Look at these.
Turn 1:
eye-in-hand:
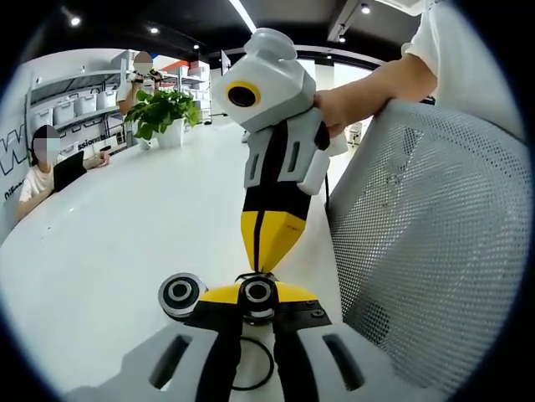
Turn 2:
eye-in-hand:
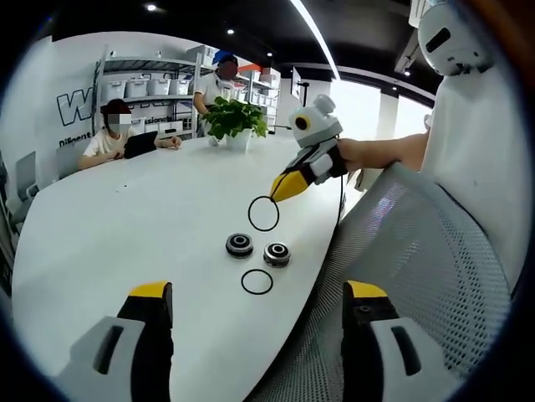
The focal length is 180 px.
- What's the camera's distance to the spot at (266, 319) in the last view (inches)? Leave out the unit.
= 7.0
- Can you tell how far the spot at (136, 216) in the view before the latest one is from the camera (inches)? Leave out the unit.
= 9.4
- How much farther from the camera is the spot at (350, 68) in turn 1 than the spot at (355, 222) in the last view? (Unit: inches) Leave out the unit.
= 141.1
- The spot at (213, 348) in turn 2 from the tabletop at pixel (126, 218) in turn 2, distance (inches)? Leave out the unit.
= 13.2
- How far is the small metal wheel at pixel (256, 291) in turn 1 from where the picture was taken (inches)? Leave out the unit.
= 4.9
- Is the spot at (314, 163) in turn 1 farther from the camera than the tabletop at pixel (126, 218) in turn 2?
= no
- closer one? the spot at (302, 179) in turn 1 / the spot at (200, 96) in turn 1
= spot at (302, 179) in turn 1
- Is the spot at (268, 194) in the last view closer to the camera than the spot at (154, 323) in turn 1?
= no
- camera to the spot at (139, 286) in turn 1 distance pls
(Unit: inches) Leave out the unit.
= 5.2
